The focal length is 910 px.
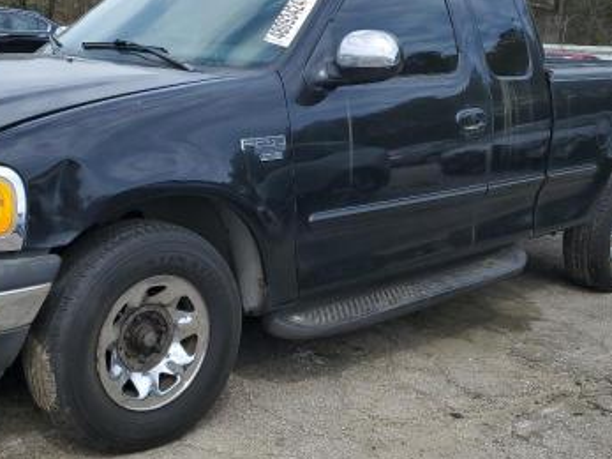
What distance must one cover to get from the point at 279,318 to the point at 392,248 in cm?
67

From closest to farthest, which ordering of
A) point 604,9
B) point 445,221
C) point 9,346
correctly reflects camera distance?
point 9,346 < point 445,221 < point 604,9

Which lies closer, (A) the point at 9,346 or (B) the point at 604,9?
(A) the point at 9,346

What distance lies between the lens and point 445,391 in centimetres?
402

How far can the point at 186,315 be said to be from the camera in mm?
3216

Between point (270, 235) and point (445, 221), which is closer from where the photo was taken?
point (270, 235)

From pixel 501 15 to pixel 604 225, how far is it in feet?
5.00

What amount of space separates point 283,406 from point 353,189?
0.91 metres

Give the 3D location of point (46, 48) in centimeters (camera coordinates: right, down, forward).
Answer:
(-124, -87, 423)

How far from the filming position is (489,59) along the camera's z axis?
14.6 feet

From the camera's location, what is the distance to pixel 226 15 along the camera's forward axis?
381cm

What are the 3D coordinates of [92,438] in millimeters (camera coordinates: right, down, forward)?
(-715, 700, 3029)

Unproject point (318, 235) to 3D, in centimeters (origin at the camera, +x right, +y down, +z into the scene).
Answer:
(5, 2, 359)

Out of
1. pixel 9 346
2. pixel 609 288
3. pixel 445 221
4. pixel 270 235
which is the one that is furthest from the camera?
pixel 609 288

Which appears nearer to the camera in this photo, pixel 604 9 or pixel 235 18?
pixel 235 18

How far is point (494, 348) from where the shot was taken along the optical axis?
4.61 meters

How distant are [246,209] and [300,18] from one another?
866 millimetres

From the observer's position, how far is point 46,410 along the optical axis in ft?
9.71

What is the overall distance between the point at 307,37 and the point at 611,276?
2.97 m

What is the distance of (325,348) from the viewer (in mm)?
4358

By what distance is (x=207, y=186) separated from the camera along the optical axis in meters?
3.15

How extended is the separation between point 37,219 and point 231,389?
4.38ft

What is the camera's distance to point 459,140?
419cm
